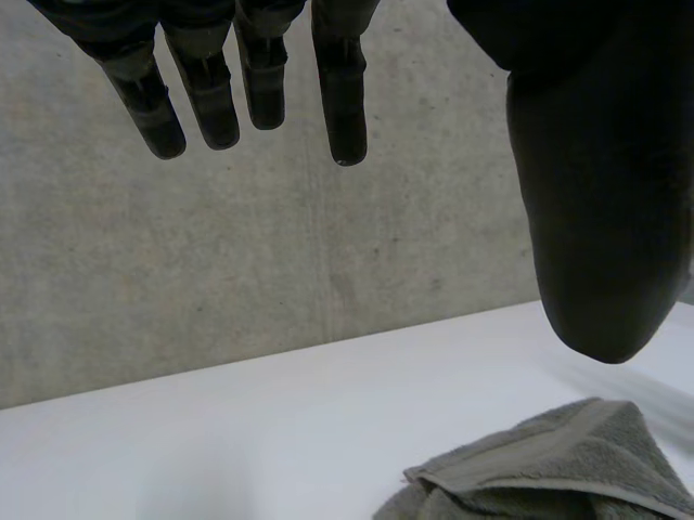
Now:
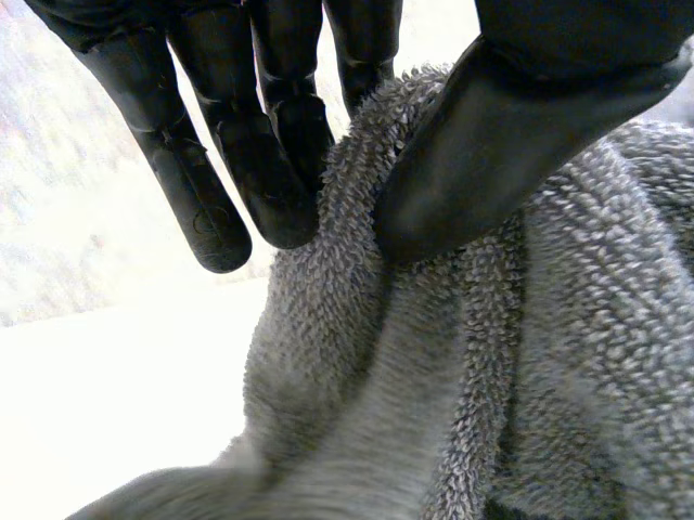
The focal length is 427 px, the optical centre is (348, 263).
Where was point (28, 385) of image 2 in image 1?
[154, 442]
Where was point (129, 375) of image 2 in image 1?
[228, 443]
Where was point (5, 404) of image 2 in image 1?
[141, 460]
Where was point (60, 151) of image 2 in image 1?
[175, 239]
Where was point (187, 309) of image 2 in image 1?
[270, 370]
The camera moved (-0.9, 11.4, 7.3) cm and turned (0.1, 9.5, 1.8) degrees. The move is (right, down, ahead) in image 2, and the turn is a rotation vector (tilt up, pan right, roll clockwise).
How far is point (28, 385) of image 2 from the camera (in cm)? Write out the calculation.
In image 1: (154, 442)
Lens distortion: small
Without the rotation = (154, 442) rotated by (-0.1, -9.5, -1.8) degrees = (67, 468)
Disparity in y = 468 - 385 = 83 px
Pixels from centre = 468 - 263 = 205 px
Depth = (focal length · move down - pixels from centre · move ahead) / disparity = (427 · 11.4 - 205 · 7.3) / 83 = (4867.8 - 1496.5) / 83 = 3371.3 / 83 = 40.6 cm
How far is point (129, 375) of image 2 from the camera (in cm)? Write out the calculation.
In image 1: (228, 443)
Lens distortion: small
Without the rotation = (228, 443) rotated by (-0.1, -9.5, -1.8) degrees = (153, 460)
Disparity in y = 460 - 375 = 85 px
Pixels from centre = 460 - 263 = 197 px
Depth = (focal length · move down - pixels from centre · move ahead) / disparity = (427 · 11.4 - 197 · 7.3) / 85 = (4867.8 - 1438.1) / 85 = 3429.7 / 85 = 40.3 cm
